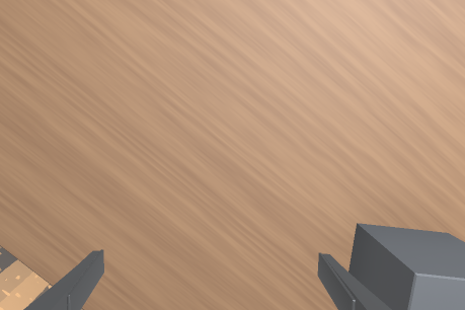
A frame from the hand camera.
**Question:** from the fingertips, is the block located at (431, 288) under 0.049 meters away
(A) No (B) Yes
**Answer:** A

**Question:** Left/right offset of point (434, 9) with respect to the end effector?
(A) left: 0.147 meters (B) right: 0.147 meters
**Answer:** B

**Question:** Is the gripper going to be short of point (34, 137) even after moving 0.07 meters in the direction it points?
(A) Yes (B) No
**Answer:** A

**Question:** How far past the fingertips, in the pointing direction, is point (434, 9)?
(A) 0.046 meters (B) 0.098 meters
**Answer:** B

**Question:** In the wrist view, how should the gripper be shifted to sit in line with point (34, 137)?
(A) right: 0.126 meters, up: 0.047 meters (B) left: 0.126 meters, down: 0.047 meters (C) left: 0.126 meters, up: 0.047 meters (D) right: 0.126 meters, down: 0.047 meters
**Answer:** C

